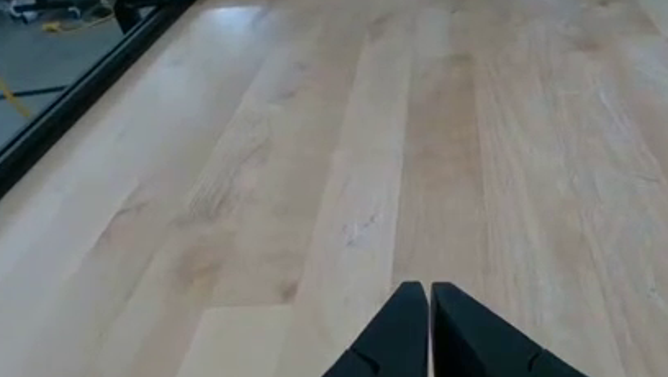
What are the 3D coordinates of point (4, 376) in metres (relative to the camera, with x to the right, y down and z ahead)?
(-0.162, 0.093, 0.269)

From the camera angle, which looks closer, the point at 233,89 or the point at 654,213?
the point at 654,213

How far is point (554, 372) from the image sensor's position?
6.5cm

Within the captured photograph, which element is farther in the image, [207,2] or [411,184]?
[207,2]

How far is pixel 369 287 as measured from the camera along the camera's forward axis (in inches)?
10.04

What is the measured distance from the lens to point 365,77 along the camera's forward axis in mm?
430

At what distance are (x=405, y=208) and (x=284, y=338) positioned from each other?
9.9cm

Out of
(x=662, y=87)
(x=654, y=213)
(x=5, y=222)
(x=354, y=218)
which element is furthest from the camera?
(x=5, y=222)

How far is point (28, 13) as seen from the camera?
4.330 m

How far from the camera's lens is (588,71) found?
0.361 metres

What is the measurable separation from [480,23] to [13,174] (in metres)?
0.402

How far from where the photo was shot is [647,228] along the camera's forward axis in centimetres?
24.0

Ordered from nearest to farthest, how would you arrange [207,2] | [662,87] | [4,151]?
[662,87] → [4,151] → [207,2]

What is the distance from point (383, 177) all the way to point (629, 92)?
0.170 m

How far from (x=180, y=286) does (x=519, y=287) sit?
0.175 m

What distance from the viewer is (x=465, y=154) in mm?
320

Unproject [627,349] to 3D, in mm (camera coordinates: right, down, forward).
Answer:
(115, 63, 197)

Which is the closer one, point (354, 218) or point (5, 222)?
point (354, 218)

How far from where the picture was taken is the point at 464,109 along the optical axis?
36.0 cm

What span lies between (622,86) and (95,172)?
0.380 metres

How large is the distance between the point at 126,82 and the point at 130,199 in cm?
21.2

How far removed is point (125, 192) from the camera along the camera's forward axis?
378mm

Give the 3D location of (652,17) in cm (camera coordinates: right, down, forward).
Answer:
(25.2, -13.5, 40.2)
